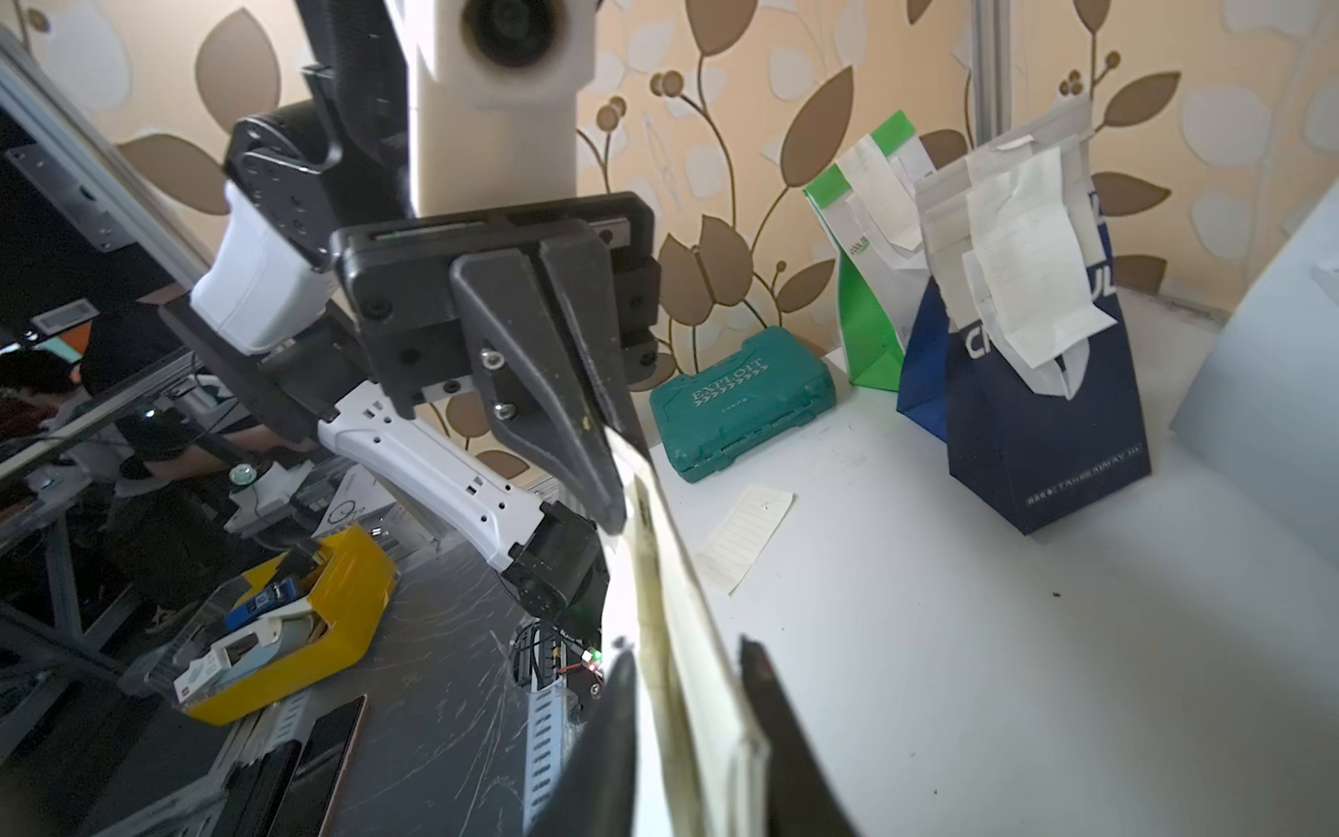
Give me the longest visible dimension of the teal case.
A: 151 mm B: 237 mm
B
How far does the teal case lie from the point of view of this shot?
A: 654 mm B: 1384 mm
A
